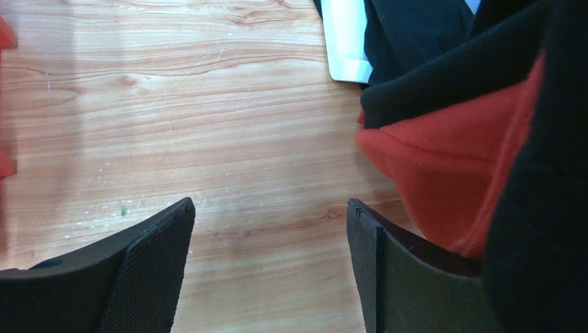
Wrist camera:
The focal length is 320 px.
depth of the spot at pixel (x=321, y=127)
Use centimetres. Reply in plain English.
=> The distance from the camera to the spot at pixel (x=321, y=127) is 22.7 cm.
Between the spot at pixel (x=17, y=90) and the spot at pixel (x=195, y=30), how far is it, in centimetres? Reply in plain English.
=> The vector from the spot at pixel (x=195, y=30) to the spot at pixel (x=17, y=90) has a length of 12.1 cm.
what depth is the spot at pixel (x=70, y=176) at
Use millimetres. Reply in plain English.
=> In camera coordinates, the spot at pixel (x=70, y=176) has a depth of 176 mm.
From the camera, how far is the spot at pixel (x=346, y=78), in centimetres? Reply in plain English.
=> Along the camera's viewing axis, the spot at pixel (x=346, y=78) is 22.0 cm out.
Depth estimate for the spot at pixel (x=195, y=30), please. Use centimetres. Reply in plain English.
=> From where the picture was taken, the spot at pixel (x=195, y=30) is about 23.5 cm away.
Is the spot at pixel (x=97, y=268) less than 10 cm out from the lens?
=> yes
